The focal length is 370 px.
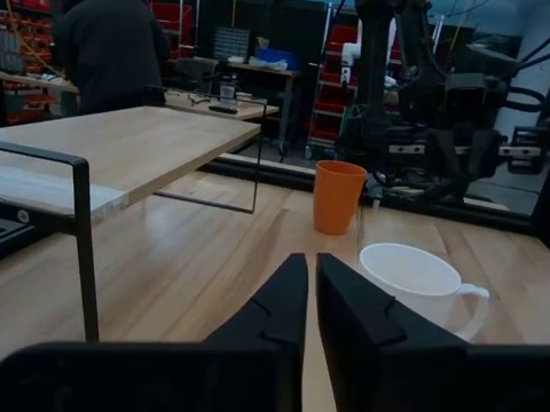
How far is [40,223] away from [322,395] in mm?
234

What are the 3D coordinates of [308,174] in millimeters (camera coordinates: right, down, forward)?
(75, -69, 816)

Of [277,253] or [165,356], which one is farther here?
[277,253]

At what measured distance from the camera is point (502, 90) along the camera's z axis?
43.2cm

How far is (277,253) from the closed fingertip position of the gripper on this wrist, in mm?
398

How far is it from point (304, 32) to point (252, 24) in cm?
57.6

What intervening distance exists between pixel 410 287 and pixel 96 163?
0.29 metres

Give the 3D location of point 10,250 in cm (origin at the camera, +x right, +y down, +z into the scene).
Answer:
(-30.3, 5.1, 42.8)

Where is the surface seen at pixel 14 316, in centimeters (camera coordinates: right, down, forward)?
(-23.2, 9.8, 33.1)

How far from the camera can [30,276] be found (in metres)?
0.39

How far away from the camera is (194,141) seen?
1.340 feet

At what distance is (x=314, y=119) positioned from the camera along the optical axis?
13.807 ft

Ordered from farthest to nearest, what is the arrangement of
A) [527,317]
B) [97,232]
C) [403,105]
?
[403,105] > [97,232] > [527,317]

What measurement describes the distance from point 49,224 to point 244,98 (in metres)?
2.57

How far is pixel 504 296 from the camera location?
0.47 metres

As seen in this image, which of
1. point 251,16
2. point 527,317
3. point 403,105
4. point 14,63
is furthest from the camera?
point 251,16

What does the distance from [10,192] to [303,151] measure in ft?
13.48

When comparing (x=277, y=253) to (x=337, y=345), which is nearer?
(x=337, y=345)

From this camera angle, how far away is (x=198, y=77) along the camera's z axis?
2707 millimetres

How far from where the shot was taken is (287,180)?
78.2 cm

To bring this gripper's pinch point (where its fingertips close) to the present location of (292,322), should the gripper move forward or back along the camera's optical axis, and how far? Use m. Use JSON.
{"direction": "back", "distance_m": 0.044}

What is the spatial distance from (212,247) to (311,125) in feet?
12.74

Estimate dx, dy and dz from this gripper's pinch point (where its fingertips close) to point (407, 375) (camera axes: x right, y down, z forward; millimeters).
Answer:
(5, 3, -59)

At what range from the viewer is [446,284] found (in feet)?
1.02

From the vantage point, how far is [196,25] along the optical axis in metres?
4.20

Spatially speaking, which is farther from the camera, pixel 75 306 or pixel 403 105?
pixel 403 105

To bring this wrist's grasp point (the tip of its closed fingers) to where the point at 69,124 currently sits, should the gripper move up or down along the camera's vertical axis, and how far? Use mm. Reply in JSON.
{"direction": "up", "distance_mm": 109}
